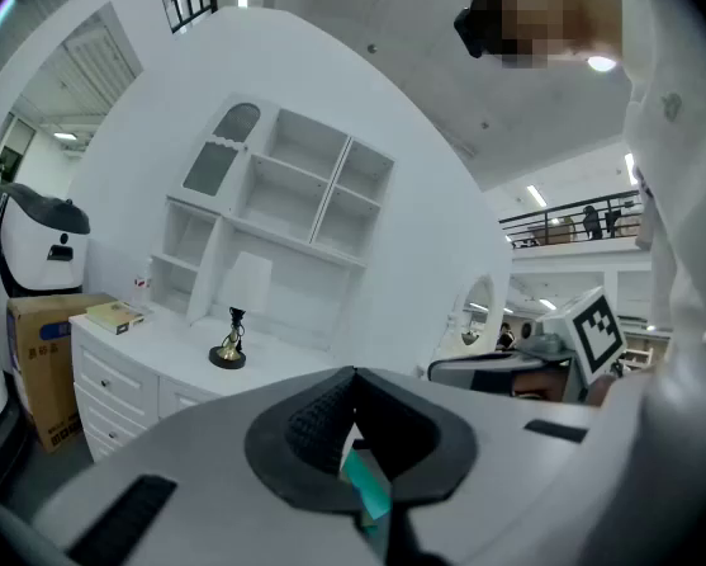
1. distance from camera to the surface at (366, 344) in meters? Just the number.
1.19
2. Kindly provide the distance between the surface at (420, 118) and the surface at (359, 296). Measure in meters. Just the number.
1.66
3. Quick one: the surface at (420, 336) nearer the lens than the surface at (359, 296)?
No.
4. Who's closer to the camera, the surface at (481, 232) or the surface at (501, 208)?
surface at (481, 232)
5. So how far away from us is the surface at (432, 185) in this picture in meters? Just the number.
1.34
